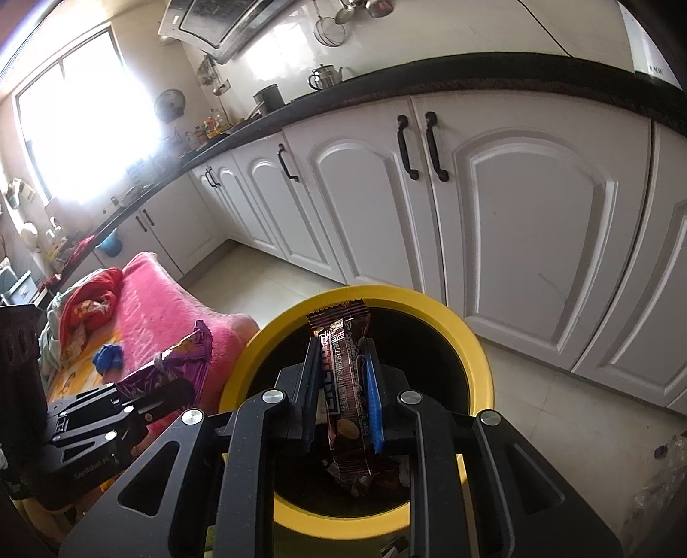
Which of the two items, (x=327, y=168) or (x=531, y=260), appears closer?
(x=531, y=260)

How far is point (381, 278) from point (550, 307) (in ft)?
1.664

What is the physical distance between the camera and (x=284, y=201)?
893 mm

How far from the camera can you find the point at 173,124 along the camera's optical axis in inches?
63.14

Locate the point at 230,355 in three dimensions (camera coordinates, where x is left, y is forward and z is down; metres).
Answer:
(0.128, 0.277, 0.084)

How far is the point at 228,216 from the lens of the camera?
1469 mm

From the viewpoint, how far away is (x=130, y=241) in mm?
1290

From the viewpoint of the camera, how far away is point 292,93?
1184 mm

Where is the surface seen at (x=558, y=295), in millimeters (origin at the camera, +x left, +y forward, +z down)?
(-426, 386, 26)

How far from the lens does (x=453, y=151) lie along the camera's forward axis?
37.5 centimetres

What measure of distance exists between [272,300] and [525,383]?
111.2cm

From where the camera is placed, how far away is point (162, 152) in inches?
63.41

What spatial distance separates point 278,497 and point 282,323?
0.676 ft

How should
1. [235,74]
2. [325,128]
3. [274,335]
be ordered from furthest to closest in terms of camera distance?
[235,74] > [325,128] > [274,335]

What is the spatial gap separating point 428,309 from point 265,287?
1.184 m

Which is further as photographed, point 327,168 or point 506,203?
point 327,168

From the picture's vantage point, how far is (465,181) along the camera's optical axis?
0.398 meters

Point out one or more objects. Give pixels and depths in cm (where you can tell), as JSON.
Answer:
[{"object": "brown chocolate bar wrapper", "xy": [348, 386], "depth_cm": 9.4}, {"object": "blue scrap", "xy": [107, 358]}, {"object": "pink blanket", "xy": [163, 304], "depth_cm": 39.1}]
